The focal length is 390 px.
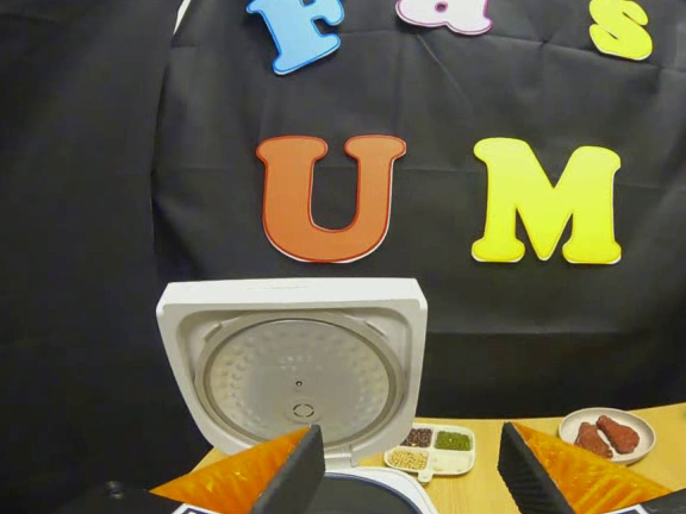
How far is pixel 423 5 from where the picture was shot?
0.670 m

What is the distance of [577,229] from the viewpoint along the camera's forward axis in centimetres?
66.5

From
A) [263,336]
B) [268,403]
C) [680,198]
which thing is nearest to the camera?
[263,336]

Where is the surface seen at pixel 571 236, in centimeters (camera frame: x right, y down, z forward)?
(45.9, -5.2, 67.1)

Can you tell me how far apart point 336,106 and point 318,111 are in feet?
0.130

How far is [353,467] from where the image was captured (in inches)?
14.39

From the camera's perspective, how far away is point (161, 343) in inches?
31.14

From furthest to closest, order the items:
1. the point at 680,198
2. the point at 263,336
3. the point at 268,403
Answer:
1. the point at 680,198
2. the point at 268,403
3. the point at 263,336

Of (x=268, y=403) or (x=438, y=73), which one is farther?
(x=438, y=73)

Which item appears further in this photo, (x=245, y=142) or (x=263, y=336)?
(x=245, y=142)

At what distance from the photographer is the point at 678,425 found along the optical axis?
0.463 metres

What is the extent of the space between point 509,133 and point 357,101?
12.79 inches

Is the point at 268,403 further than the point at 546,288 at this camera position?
No

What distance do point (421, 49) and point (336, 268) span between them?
56.6cm

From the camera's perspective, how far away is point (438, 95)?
706mm

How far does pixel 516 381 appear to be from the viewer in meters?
0.710

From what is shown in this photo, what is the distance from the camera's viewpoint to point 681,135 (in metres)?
0.556

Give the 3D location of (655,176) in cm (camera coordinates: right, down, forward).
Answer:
(65.8, -21.1, 59.6)

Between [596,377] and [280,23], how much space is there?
3.933ft

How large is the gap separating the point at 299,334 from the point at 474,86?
67.9cm

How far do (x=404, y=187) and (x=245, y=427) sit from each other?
1.890 feet

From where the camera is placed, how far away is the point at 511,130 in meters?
0.680

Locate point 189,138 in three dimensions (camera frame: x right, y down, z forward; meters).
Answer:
(-0.360, -0.299, 0.779)
